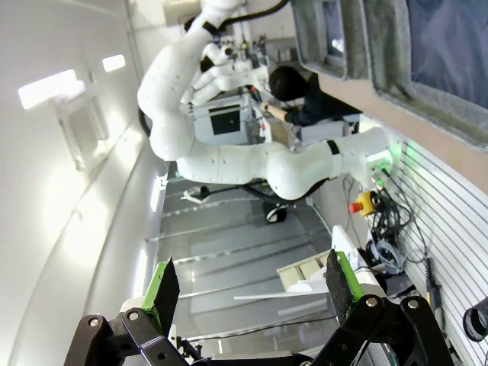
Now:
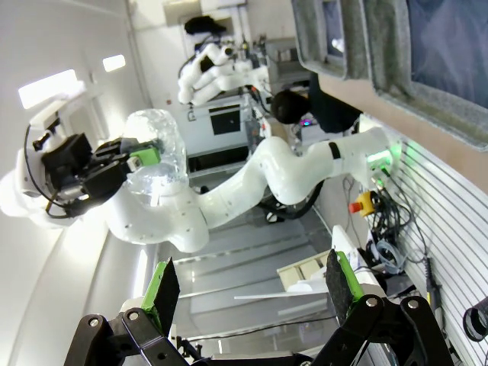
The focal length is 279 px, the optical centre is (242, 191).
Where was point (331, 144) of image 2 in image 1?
[330, 144]
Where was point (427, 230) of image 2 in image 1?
[427, 230]
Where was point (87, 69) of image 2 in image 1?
[87, 69]
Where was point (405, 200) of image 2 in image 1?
[405, 200]
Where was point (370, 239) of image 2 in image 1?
[370, 239]
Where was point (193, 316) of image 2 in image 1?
[193, 316]
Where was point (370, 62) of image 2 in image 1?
[370, 62]
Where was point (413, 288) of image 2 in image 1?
[413, 288]
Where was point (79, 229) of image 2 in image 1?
[79, 230]
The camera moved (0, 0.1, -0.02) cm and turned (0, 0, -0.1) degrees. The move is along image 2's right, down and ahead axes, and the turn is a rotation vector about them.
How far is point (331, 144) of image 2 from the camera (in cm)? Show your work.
Same point in image 1: (330, 144)
Lens distortion: small
Without the rotation = (330, 144) rotated by (0, 0, 0.1) degrees = (330, 144)
Shift in x = 330 - 331 = -1 px, too small to triangulate
Depth by eye ≈ 78.3 cm
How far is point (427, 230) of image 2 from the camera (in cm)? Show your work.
Same point in image 1: (427, 230)
Lens distortion: too large to triangulate
Depth by eye ≈ 65.9 cm
